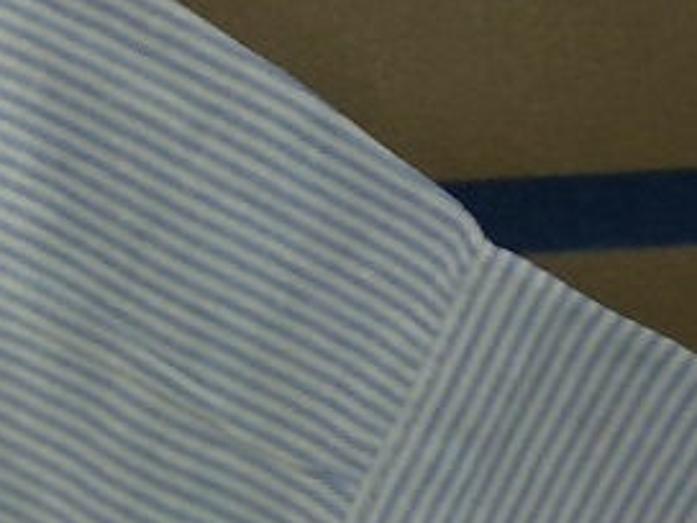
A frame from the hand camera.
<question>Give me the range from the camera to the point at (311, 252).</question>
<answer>15.4 centimeters.</answer>
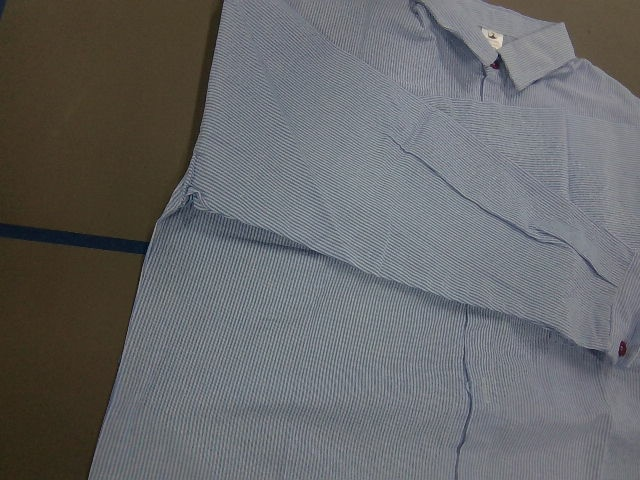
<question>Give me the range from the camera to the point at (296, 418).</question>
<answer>34.4 centimeters.</answer>
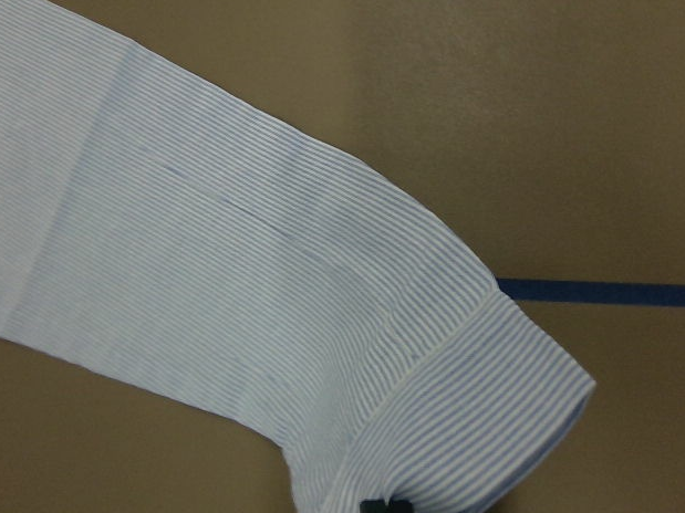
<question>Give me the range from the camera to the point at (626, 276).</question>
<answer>23.4 centimeters.</answer>
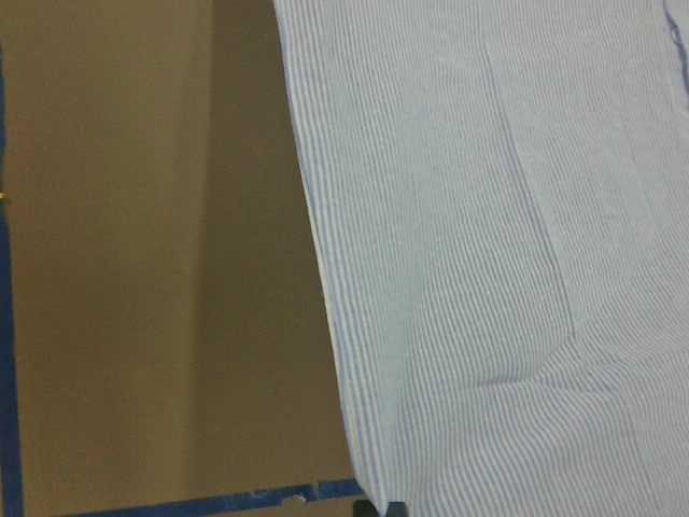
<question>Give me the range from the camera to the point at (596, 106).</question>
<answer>30.2 centimeters.</answer>
